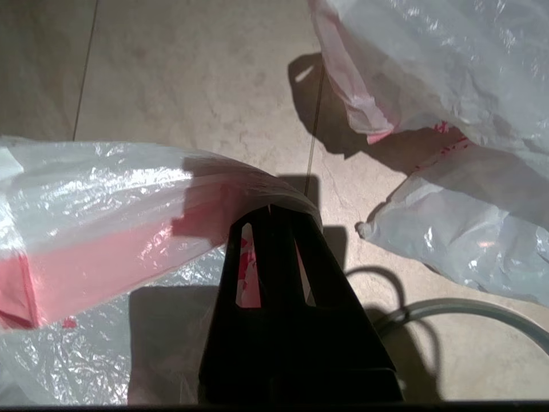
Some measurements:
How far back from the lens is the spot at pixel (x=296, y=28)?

The camera is 44.8 cm from the spot at pixel (x=296, y=28).

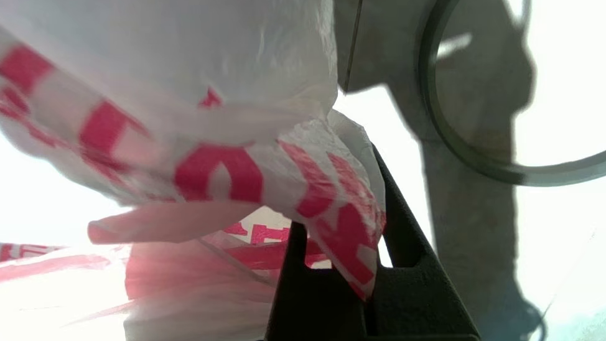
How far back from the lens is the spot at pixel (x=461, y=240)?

The camera is 47.3 cm from the spot at pixel (x=461, y=240).

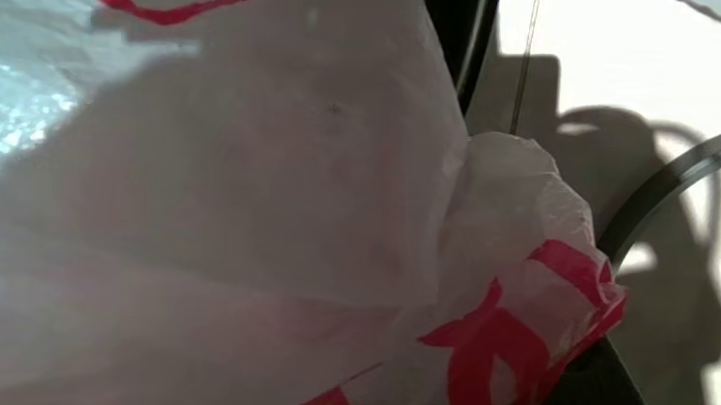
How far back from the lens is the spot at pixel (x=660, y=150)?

The camera is 33.2 cm from the spot at pixel (x=660, y=150).

